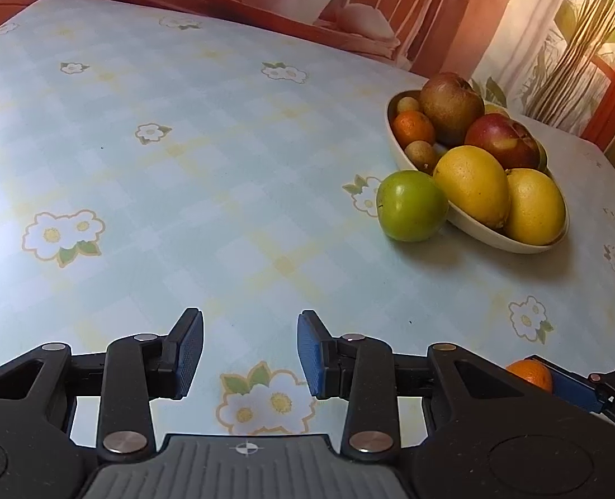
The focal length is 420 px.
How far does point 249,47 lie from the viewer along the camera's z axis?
38.6 cm

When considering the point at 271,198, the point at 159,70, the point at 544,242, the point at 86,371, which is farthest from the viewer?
the point at 159,70

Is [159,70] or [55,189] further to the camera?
[159,70]

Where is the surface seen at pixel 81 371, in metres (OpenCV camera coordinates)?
(-0.052, 0.030, 0.086)

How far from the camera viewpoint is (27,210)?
196 millimetres

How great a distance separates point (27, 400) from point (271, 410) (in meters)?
0.13

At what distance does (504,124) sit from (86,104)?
1.074ft

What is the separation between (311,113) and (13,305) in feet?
0.88

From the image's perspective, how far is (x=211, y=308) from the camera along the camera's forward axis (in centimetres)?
20.2

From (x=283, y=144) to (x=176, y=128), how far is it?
7.8 centimetres

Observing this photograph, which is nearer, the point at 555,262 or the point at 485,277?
the point at 485,277

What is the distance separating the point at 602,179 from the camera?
0.50 metres

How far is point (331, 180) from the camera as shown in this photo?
29.1cm

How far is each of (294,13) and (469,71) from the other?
30.2 centimetres

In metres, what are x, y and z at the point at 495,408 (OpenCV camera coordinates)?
(0.035, 0.029, 0.067)

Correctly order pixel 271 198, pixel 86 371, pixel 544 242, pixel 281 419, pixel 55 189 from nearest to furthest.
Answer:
pixel 86 371, pixel 281 419, pixel 55 189, pixel 271 198, pixel 544 242

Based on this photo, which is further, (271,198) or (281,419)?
(271,198)

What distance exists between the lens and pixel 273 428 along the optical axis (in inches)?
6.89

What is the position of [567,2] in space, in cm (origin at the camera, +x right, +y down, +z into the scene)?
(43.7, -37.5, 48.6)

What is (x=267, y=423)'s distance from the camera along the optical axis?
17.6 centimetres

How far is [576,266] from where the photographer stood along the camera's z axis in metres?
0.33

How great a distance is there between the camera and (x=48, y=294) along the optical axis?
0.17m

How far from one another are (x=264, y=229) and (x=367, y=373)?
0.539ft
